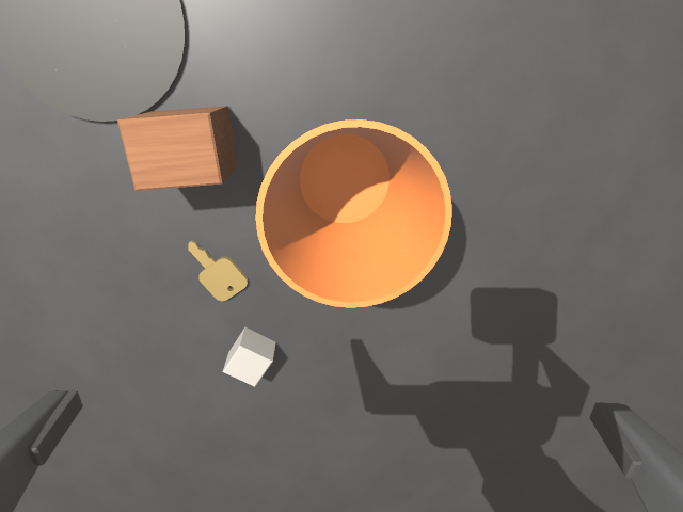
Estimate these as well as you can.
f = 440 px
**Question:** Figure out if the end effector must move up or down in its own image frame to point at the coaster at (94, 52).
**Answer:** up

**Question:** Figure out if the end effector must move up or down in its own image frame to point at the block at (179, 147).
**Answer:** up

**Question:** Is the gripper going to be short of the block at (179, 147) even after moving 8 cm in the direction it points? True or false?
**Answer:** true

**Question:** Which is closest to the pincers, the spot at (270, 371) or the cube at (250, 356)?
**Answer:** the cube at (250, 356)

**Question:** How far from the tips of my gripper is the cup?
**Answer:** 19.9 cm

